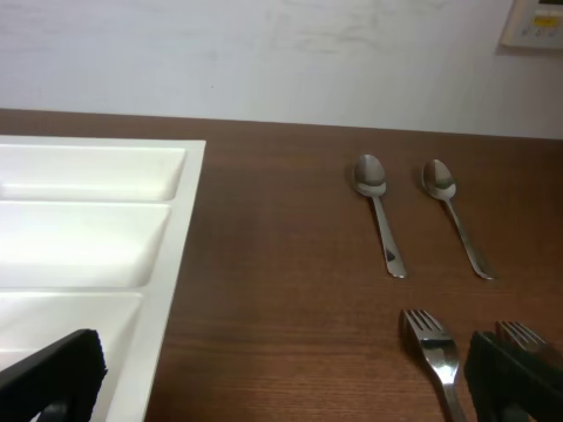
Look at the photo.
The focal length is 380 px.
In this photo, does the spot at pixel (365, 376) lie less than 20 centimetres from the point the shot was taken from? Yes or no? No
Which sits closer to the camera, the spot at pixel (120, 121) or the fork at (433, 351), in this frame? fork at (433, 351)
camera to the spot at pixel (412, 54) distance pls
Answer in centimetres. 57.2
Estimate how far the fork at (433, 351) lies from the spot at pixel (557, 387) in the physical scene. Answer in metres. 0.223
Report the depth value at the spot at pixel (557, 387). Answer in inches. 2.6
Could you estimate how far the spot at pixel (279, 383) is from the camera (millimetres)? 256
